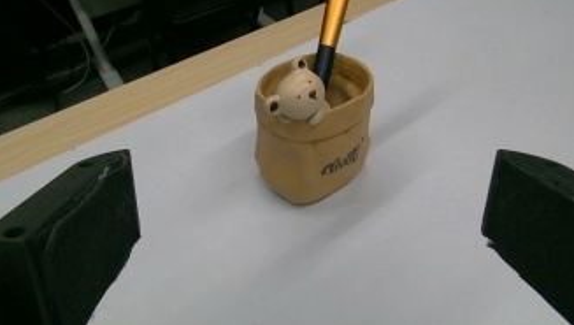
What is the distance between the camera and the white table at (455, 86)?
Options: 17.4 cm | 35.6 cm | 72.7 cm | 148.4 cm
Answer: 35.6 cm
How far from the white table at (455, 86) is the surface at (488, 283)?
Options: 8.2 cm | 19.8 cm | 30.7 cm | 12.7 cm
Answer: 19.8 cm
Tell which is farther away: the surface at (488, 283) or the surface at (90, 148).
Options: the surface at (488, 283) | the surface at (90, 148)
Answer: the surface at (90, 148)
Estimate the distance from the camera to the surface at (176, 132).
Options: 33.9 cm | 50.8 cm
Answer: 33.9 cm
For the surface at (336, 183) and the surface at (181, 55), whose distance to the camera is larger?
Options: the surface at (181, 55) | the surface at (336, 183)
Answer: the surface at (181, 55)
